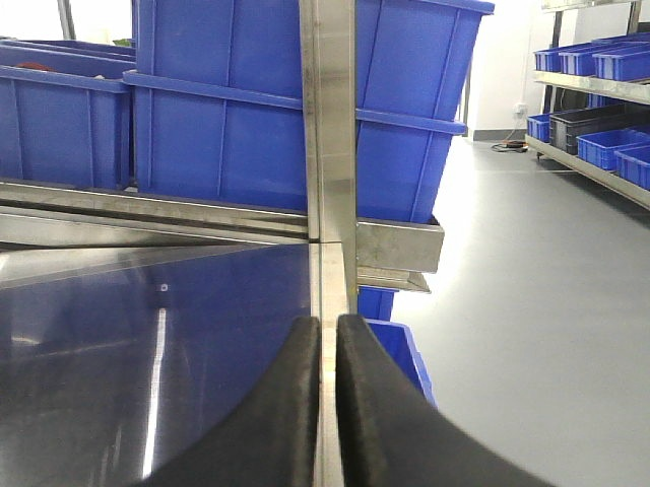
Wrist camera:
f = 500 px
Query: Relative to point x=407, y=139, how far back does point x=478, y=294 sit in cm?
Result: Something like 142.1 cm.
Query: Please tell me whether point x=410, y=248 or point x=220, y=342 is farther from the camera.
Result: Point x=410, y=248 is farther.
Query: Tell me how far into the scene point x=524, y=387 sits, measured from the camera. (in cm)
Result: That's 157.4 cm.
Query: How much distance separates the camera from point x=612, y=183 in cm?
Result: The depth is 308.8 cm.
